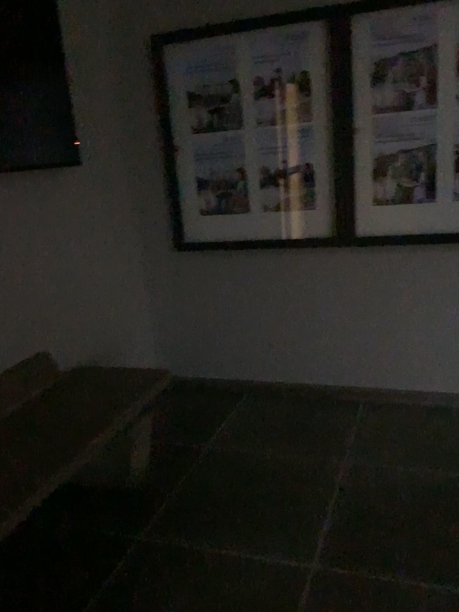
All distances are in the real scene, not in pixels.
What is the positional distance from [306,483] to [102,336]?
138cm

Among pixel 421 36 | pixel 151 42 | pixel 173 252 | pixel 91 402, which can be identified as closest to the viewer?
pixel 91 402

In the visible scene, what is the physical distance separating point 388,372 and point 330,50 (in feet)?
5.46

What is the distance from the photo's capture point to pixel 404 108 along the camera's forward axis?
274 cm

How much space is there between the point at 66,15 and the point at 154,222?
113 cm

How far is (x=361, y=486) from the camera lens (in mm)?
2413

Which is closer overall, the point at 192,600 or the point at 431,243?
the point at 192,600

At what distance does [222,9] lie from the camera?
2.96 m

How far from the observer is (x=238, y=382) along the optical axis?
3.48 m

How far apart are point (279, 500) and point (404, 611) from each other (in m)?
0.72

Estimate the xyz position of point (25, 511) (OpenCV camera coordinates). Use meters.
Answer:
(-0.61, 0.62, 1.74)

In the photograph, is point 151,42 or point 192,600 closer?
point 192,600

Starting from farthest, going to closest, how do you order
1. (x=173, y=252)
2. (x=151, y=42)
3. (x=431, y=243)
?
(x=173, y=252) > (x=151, y=42) > (x=431, y=243)

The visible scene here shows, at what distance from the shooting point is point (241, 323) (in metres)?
3.37

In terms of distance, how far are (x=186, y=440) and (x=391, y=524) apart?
1.15 meters

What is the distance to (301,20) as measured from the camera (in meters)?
2.78

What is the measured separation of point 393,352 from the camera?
10.2 ft

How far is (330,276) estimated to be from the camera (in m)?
3.09

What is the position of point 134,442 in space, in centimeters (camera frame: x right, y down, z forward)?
(-48, 69, 291)

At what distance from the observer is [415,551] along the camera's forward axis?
2001mm

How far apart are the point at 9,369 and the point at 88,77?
1606 millimetres

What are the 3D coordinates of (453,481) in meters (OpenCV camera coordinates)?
(0.94, 0.73, 2.39)

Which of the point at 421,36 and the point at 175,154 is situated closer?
the point at 421,36
